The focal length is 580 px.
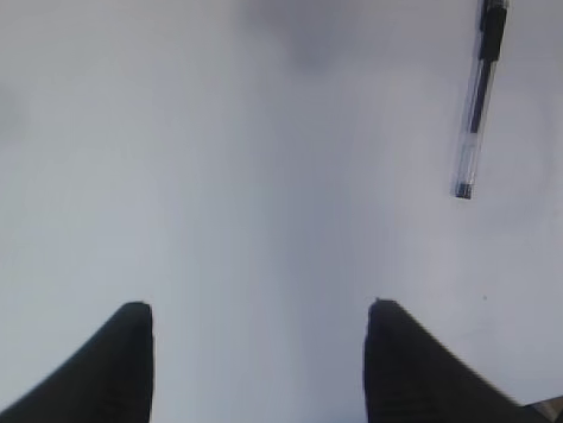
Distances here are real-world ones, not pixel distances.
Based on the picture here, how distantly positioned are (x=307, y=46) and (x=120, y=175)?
5.16 inches

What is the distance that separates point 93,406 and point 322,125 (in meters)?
0.279

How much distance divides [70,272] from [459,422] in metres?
0.287

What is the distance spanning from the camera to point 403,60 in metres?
0.350

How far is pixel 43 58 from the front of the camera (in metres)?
0.315

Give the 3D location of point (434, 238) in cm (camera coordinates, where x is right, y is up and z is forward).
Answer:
(9.2, -1.6, 36.2)

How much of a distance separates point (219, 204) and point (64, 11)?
137 millimetres

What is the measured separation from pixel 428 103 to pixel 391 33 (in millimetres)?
47

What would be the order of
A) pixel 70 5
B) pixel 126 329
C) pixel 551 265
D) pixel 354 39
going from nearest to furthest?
pixel 126 329 → pixel 70 5 → pixel 354 39 → pixel 551 265

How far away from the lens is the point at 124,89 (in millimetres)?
324

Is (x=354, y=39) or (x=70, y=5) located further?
(x=354, y=39)

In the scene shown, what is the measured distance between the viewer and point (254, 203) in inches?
13.47

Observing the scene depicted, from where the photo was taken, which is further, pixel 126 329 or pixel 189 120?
pixel 189 120

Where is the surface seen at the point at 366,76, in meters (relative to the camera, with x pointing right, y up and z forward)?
(0.050, 0.080, 0.347)

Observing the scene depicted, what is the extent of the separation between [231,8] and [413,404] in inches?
11.12

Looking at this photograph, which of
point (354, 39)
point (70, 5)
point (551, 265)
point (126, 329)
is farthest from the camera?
point (551, 265)

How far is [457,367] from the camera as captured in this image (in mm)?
94

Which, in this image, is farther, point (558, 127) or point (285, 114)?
point (558, 127)

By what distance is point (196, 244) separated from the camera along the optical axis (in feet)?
1.111

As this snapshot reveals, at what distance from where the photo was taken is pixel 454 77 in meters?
0.356

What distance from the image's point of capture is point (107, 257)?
0.331m

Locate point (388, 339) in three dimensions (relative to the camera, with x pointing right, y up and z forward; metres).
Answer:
(0.018, -0.022, 0.103)

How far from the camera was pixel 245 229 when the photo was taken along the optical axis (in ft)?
1.124
